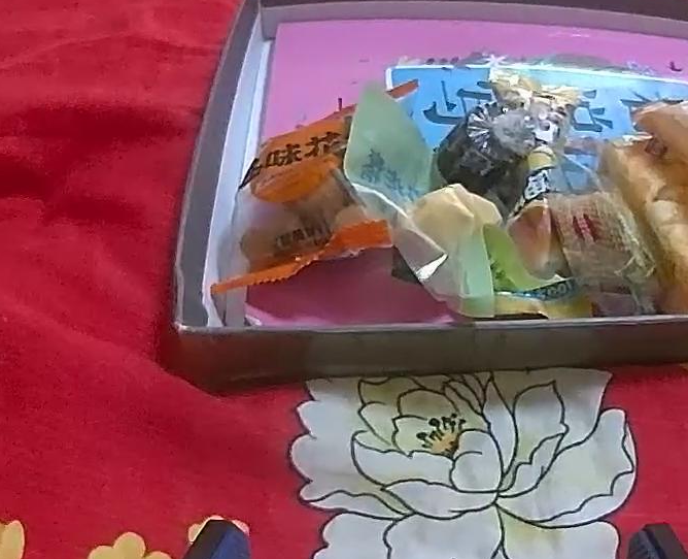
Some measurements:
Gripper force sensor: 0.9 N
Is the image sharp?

No, it's somewhat soft and grainy

Less than 4.3 inches from the camera: is that where point (529, 103) is?

no

Quick one: depth of the green wrapper at (394, 163)? Measure in inches. Reply in plain English.

The photo places the green wrapper at (394, 163) at a depth of 8.5 inches.

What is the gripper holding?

Nothing

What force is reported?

0.9 N

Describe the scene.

An open, shallow box with a pink and blue printed inside holds several wrapped snacks or sweets, including one in a clear and orange packet. The box sits on a red cloth printed with a large white flower and some yellow shapes. The dark tips of a gripper show at the bottom edge.

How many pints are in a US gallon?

8 pints

